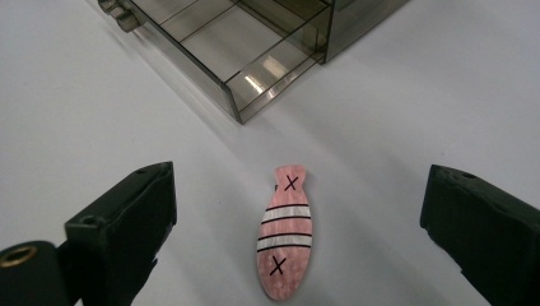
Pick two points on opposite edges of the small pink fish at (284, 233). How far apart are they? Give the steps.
Physical size ~ 2.2 cm
Edges: (260, 233), (311, 233)
Apparent size = 311 - 260 = 51 px
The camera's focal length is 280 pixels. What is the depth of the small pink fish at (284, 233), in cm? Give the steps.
Depth = focal length * physical size / apparent size = 280 * 2.2 / 51 = 12.1 cm
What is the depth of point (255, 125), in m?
0.15
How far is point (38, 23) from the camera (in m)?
0.20
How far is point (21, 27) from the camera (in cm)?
20.3
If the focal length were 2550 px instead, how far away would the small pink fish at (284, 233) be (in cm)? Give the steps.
Depth = focal length * physical size / apparent size = 2550 * 2.2 / 51 = 110.0 cm
